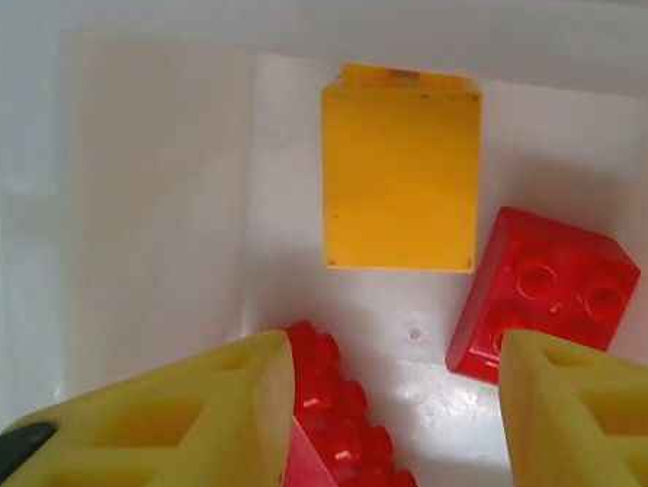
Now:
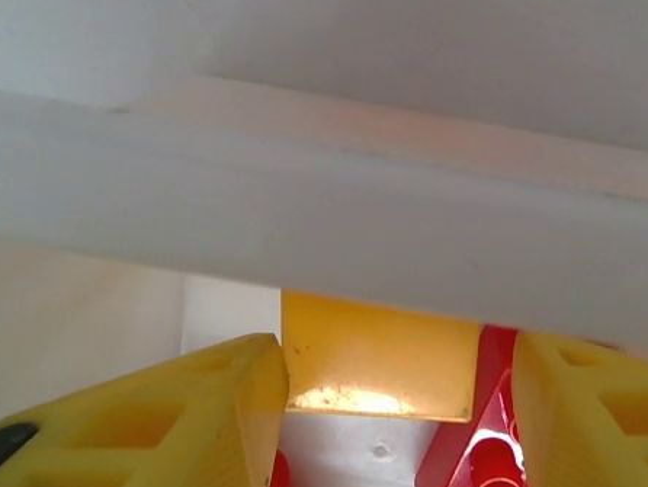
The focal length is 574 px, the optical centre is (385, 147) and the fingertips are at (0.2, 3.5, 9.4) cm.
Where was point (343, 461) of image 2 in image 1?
[385, 345]
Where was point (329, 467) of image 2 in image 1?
[373, 351]
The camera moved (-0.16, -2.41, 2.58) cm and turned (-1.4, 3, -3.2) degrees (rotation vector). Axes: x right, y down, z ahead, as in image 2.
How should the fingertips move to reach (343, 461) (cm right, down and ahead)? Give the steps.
Match in image 1: (385, 345)
Lens distortion: small
Without the rotation = (385, 345) rotated by (1.4, -3, 3.2) degrees = (344, 329)
Disparity in y = 329 - 461 = -132 px
Pixels from centre = 329 - 147 = 182 px
Depth = (focal length · move down - pixels from centre · move ahead) / disparity = (574 · (-2.41) - 182 · 2.58) / (-132) = (-1383.34 - 469.56) / (-132) = -1852.9 / (-132) = 14.0 cm
Right of the camera = (x - centre x) · depth / focal length = (343 - 385) · 14.0 / 574 = -1.0 cm
Down from the camera = (y - centre y) · depth / focal length = (461 - 147) · 14.0 / 574 = 7.7 cm
Offset = (right, down, depth) - fingertips = (-1.0, 7.7, 14.0) - (0.2, 3.5, 9.4) = (-1.2, 4.2, 4.6) cm
If I closed now, would that point be between the fingertips? no
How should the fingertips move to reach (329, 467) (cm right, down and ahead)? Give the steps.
Match in image 1: (373, 351)
Lens distortion: small
Without the rotation = (373, 351) rotated by (1.4, -3, 3.2) degrees = (332, 334)
Disparity in y = 334 - 467 = -133 px
Pixels from centre = 334 - 147 = 187 px
Depth = (focal length · move down - pixels from centre · move ahead) / disparity = (574 · (-2.41) - 187 · 2.58) / (-133) = (-1383.34 - 482.46) / (-133) = -1865.8 / (-133) = 14.0 cm
Right of the camera = (x - centre x) · depth / focal length = (329 - 385) · 14.0 / 574 = -1.4 cm
Down from the camera = (y - centre y) · depth / focal length = (467 - 147) · 14.0 / 574 = 7.8 cm
Offset = (right, down, depth) - fingertips = (-1.4, 7.8, 14.0) - (0.2, 3.5, 9.4) = (-1.6, 4.3, 4.6) cm
If I closed now, would that point be between the fingertips? no
